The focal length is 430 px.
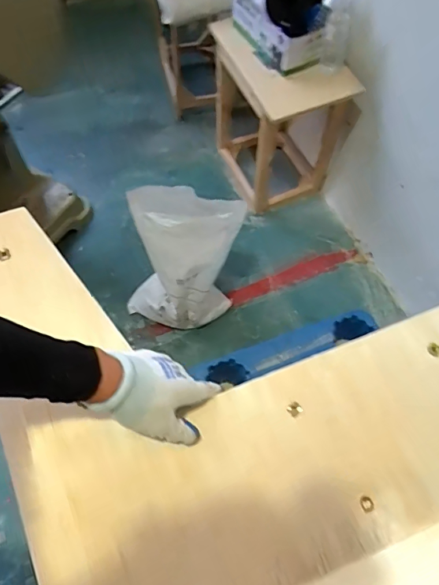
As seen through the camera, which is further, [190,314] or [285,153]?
[285,153]

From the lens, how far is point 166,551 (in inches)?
18.51

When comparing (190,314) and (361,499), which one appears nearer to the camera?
(361,499)

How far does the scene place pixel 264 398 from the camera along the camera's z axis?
52.3cm

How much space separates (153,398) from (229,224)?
770 mm

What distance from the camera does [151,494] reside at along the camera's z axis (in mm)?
484

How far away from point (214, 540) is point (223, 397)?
0.155 m

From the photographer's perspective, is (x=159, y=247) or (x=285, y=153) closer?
(x=159, y=247)

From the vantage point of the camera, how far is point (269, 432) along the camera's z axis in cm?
51.7

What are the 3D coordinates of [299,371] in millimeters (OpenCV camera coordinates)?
(99, 99, 535)

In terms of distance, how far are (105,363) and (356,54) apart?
1.166m

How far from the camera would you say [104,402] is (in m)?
0.421

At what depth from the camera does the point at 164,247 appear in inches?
45.23

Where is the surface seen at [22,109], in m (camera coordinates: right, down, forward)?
(-0.857, -0.797, 1.874)

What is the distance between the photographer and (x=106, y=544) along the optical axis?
1.533 ft

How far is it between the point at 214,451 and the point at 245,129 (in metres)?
1.529

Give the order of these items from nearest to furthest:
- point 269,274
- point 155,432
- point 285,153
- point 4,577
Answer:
point 155,432 < point 4,577 < point 269,274 < point 285,153

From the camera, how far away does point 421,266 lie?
4.944 feet

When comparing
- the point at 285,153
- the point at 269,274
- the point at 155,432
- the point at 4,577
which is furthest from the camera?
the point at 285,153

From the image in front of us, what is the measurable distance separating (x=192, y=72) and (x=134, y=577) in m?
1.927

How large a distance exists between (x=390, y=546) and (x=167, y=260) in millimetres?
848

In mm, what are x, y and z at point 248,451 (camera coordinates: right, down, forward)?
(34, 188, 509)

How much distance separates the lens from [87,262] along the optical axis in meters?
1.542
